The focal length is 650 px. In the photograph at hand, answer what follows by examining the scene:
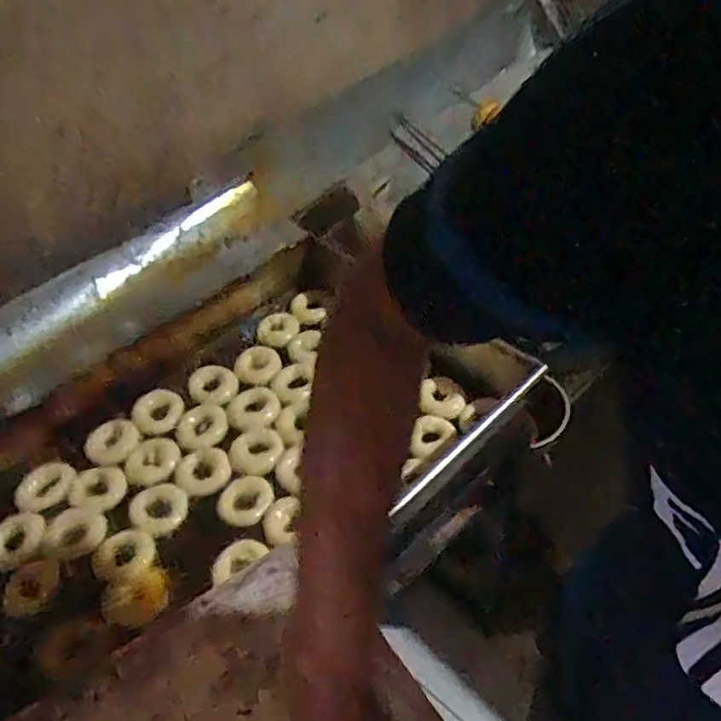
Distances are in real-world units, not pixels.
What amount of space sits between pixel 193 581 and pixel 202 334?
37.8 centimetres

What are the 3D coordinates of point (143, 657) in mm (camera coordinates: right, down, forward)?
(-209, 286, 631)

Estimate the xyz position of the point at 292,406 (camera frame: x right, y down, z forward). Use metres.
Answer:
(-0.098, 0.066, 0.942)

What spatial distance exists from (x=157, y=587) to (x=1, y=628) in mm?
184

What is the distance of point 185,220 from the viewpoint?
3.290ft

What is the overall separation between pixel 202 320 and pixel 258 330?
0.091m

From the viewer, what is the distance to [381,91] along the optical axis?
1.063m

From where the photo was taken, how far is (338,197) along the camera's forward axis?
1094 mm

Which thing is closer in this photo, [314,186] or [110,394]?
[110,394]

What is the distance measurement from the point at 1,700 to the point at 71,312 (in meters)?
0.495

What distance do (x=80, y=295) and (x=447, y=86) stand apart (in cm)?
69.2

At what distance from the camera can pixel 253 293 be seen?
1024 millimetres

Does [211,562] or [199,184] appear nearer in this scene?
[211,562]

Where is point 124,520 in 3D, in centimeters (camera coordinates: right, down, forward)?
(-30.2, 20.5, 83.9)

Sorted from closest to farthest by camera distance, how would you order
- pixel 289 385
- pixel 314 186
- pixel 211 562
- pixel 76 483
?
1. pixel 211 562
2. pixel 76 483
3. pixel 289 385
4. pixel 314 186

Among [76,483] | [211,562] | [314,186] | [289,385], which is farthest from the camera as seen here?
[314,186]

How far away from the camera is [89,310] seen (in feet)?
3.139

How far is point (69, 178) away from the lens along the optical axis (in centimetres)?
85.6

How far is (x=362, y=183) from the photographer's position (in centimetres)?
103.9

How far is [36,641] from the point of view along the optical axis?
0.764 m

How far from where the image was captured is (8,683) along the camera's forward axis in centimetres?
72.9

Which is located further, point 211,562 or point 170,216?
point 170,216

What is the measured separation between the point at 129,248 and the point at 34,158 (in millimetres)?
211
